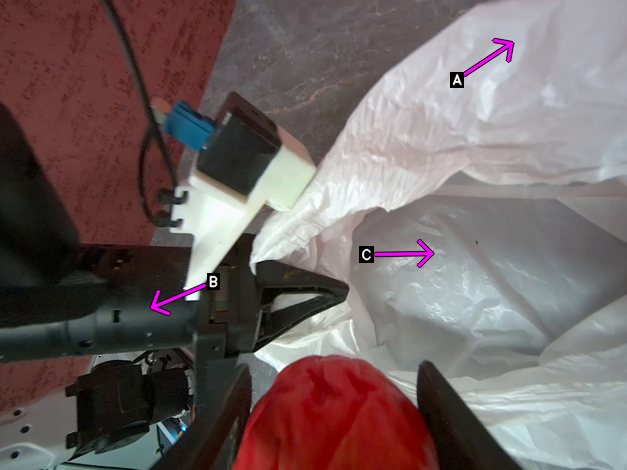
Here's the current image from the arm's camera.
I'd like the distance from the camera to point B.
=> About 142 millimetres
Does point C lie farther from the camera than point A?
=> Yes
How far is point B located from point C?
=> About 259 millimetres
